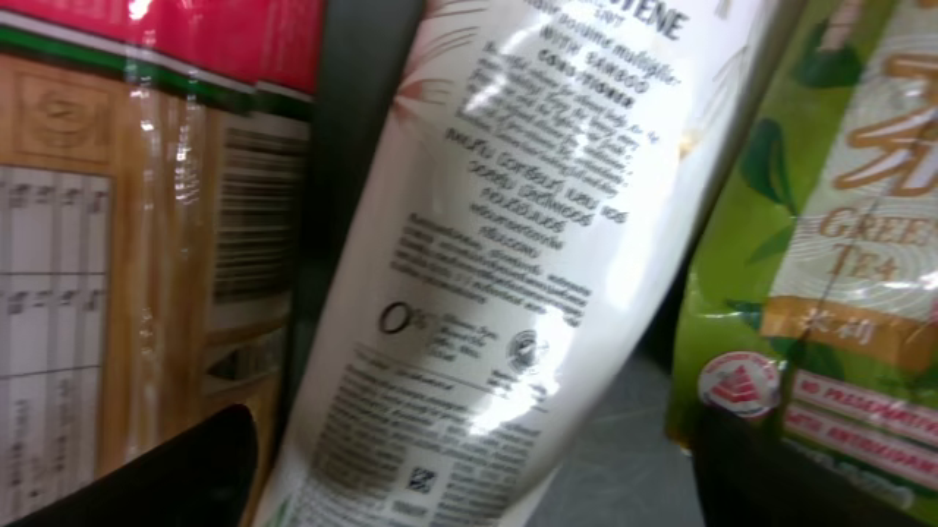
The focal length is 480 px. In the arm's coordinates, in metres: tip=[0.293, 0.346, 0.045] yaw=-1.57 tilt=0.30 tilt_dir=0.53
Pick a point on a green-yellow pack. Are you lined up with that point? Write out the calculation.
Green-yellow pack: at (809, 330)
Spot straight below the gripper: (465, 433)
Gap right in the image ~ 0.059 m
Gap up in the image ~ 0.026 m
Image right, in the arm's axes = (cos(yaw), sin(yaw)) = (cos(-1.57), sin(-1.57)) = (0.001, -1.000)
Image up, in the arm's axes = (-sin(yaw), cos(yaw)) = (1.000, 0.001)
Move = gap right * image right + gap up * image up = 0.059 * (0.001, -1.000) + 0.026 * (1.000, 0.001) = (0.026, -0.059) m
New position = tip + move = (0.293, 0.346) + (0.026, -0.059) = (0.319, 0.287) m
Distance to move = sqrt(0.026**2 + (-0.059)**2) = 0.064 m
Lined up (within 0.02 m)? 0.064 >= 0.02, so no
